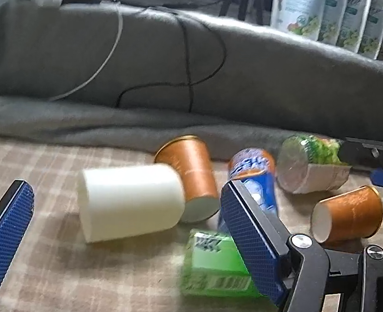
How far from the camera would you say the checked tablecloth at (x=3, y=170) is, in cm? -> 30.9 cm
Quick one: depth of the grey padded wall at (x=201, y=73), in cm? -> 41.3 cm
Can you tell if point (x=61, y=311) is closer to the camera than point (x=125, y=105)? -> yes
